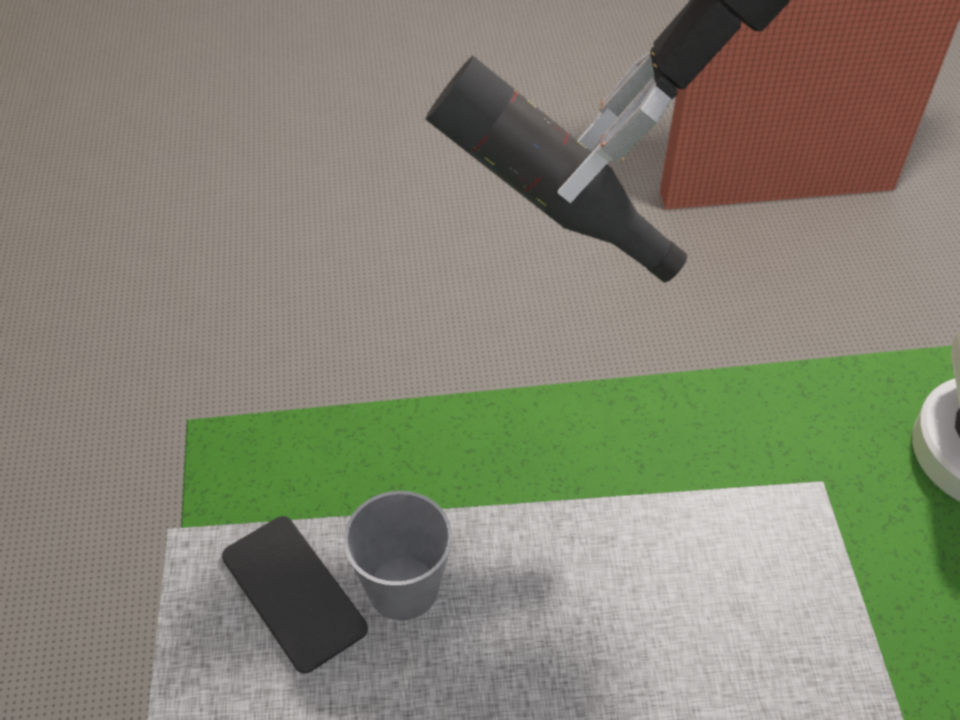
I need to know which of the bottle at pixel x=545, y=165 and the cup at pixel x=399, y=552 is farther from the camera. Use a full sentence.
Of the bottle at pixel x=545, y=165 and the cup at pixel x=399, y=552, the one with the larger depth is the cup.

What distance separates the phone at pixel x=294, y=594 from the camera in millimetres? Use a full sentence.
As far as I can tell, the phone at pixel x=294, y=594 is 947 millimeters from the camera.

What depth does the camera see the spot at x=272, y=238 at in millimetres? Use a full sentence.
The distance from the camera to the spot at x=272, y=238 is 2250 millimeters.

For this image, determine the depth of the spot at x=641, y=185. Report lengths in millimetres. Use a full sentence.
From the viewpoint of this photo, the spot at x=641, y=185 is 2357 millimeters away.

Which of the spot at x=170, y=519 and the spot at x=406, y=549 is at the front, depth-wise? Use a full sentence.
Of the spot at x=170, y=519 and the spot at x=406, y=549, the one in front from the camera's view is the spot at x=406, y=549.

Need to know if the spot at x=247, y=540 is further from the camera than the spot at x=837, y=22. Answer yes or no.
no

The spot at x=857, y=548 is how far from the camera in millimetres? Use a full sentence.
The depth of the spot at x=857, y=548 is 988 millimeters.

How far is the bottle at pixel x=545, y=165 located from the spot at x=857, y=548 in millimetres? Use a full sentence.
The spot at x=857, y=548 lies at a distance from the bottle at pixel x=545, y=165 of about 451 millimeters.

